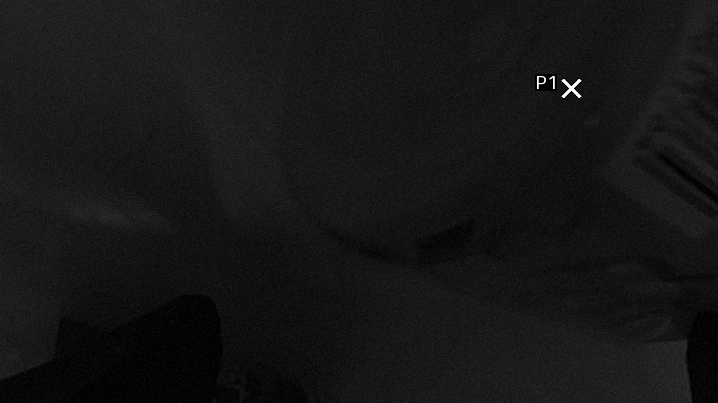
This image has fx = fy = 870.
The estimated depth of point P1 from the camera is 9 cm.
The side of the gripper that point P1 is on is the right.
